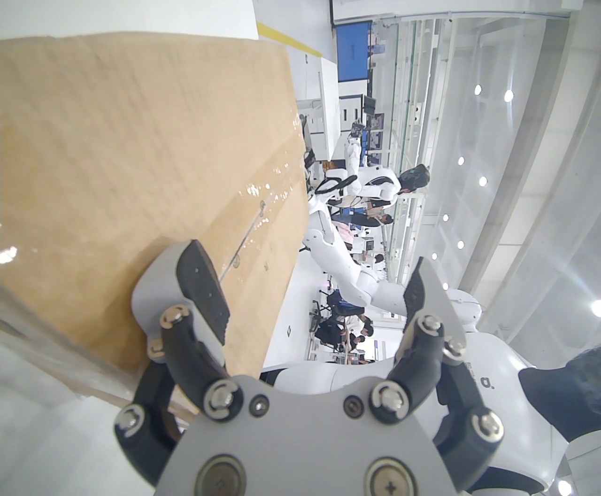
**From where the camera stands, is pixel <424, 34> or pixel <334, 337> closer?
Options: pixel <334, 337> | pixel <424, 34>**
pixel <334, 337>

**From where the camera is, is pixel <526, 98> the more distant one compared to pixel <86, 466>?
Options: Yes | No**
Yes

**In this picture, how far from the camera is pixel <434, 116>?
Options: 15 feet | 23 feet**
23 feet

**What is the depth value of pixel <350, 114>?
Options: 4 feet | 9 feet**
9 feet

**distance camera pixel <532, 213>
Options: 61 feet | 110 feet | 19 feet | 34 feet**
19 feet

